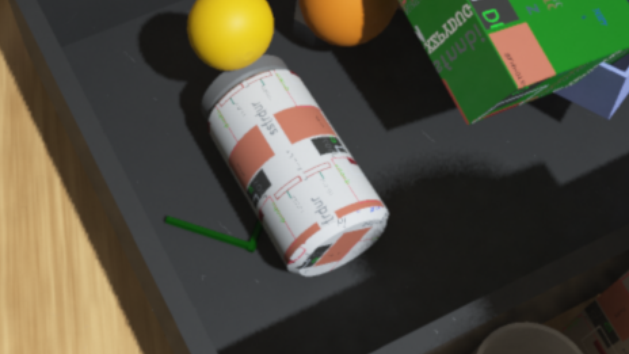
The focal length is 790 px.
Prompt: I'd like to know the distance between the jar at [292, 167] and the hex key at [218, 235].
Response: 89 millimeters

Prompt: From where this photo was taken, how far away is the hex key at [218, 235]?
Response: 585 millimeters

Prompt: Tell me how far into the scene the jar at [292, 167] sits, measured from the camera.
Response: 536 millimeters

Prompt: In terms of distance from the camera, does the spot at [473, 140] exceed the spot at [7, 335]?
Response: Yes

